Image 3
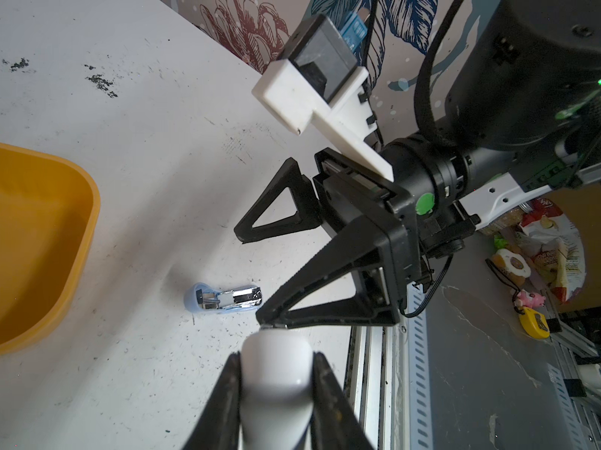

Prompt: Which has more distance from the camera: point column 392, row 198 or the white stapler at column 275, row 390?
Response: point column 392, row 198

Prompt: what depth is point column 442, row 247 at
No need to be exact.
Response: 39 cm

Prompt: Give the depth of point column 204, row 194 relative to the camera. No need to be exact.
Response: 35 cm

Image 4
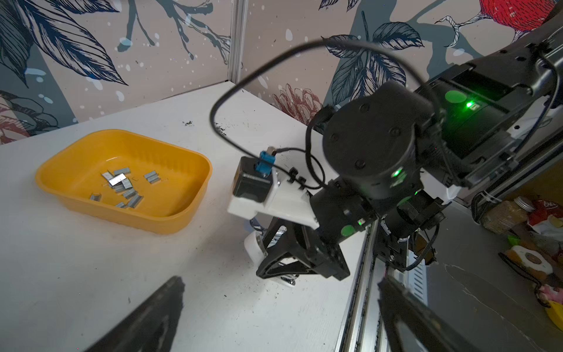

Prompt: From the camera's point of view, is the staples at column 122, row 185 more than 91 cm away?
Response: no

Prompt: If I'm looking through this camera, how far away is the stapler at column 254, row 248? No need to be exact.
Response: 25 cm

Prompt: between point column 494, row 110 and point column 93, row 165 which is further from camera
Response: point column 93, row 165

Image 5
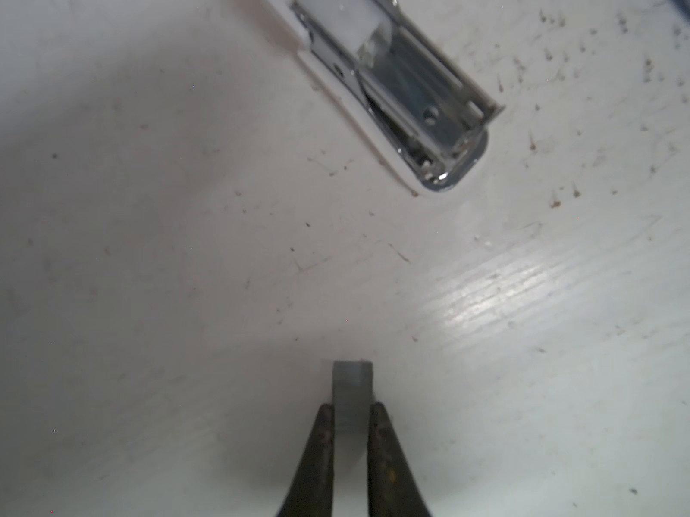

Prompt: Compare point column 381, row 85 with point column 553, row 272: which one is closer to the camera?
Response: point column 381, row 85

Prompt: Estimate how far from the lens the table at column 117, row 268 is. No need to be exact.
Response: 10 cm

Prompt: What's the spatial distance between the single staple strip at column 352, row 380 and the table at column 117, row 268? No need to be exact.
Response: 8 cm

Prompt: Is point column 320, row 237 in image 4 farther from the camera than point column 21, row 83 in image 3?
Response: no

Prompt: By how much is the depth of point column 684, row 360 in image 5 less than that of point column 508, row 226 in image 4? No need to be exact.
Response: 48 cm

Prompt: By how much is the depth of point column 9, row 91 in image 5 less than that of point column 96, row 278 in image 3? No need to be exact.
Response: 16 cm

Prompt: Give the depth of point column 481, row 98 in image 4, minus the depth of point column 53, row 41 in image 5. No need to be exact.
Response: 8 cm

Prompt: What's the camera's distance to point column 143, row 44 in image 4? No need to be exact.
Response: 55 cm

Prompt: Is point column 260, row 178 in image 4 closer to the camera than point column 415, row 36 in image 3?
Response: yes

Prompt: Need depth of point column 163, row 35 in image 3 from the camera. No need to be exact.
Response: 46 cm

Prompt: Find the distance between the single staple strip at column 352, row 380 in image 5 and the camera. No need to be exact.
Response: 10 cm

